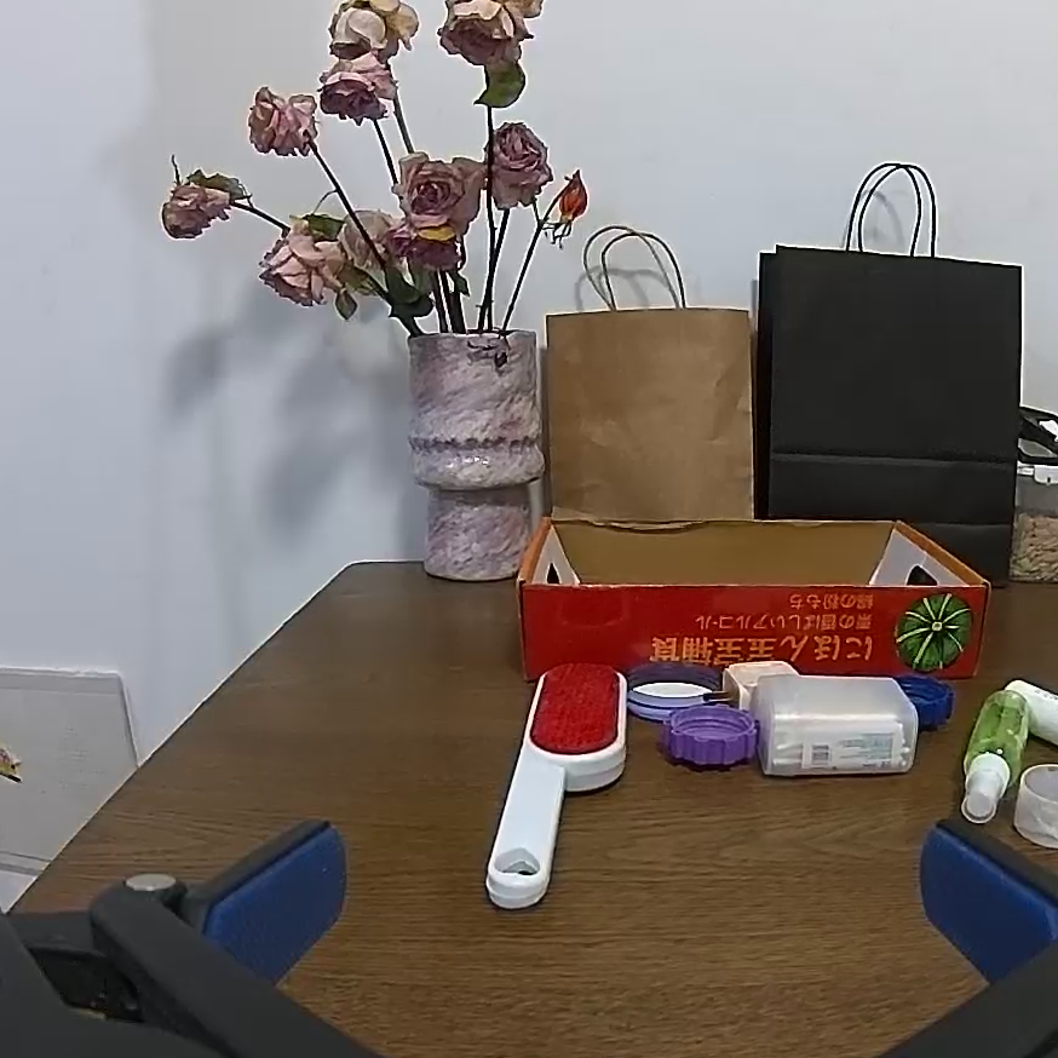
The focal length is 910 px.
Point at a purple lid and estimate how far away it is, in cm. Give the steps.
Pixel: (711, 739)
Opposite edges: (662, 736), (757, 736)
Apparent size = 757 - 662 = 95 px
Physical size: about 5.2 cm
Depth = focal length * physical size / apparent size = 910 * 5.2 / 95 = 49.8 cm
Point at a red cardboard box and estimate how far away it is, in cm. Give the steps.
Pixel: (818, 597)
Opposite edges: (519, 599), (988, 597)
Apparent size = sqrt((988 - 519)^2 + (599 - 597)^2) = 469 px
Physical size: about 32.8 cm
Depth = focal length * physical size / apparent size = 910 * 32.8 / 469 = 63.6 cm
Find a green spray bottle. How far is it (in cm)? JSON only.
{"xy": [1000, 734], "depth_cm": 47.6}
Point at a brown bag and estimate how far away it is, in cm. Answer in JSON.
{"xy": [650, 395], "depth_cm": 87.7}
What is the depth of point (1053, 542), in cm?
87.9
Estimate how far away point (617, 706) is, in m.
0.516
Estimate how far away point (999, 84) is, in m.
0.835
